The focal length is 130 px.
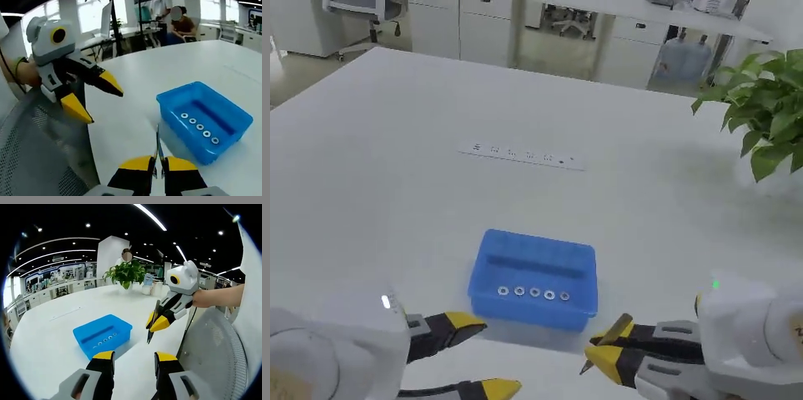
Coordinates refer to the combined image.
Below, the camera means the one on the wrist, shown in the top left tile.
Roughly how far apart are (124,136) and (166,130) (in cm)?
8.8

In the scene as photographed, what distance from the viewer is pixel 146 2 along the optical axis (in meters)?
1.486

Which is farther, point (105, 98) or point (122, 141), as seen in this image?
point (105, 98)

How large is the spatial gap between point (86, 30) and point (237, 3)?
685.5cm

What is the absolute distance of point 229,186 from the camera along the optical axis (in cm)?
11.8

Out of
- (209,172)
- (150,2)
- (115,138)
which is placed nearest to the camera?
(209,172)

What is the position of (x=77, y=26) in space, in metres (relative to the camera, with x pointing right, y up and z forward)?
(-1.828, 2.204, 3.422)

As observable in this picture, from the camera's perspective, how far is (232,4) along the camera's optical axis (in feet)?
11.070

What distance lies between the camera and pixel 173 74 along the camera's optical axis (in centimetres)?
44.3

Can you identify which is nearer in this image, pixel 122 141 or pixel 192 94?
pixel 122 141

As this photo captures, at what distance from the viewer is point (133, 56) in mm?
697

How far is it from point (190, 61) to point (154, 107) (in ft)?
1.112

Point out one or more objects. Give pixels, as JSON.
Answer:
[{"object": "tweezers", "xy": [158, 148]}]

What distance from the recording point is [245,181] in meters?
0.110

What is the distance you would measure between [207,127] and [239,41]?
2965mm

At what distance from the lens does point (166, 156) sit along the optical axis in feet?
0.661

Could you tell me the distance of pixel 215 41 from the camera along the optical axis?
0.840 metres

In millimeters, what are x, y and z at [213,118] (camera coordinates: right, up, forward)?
(175, -47, 233)
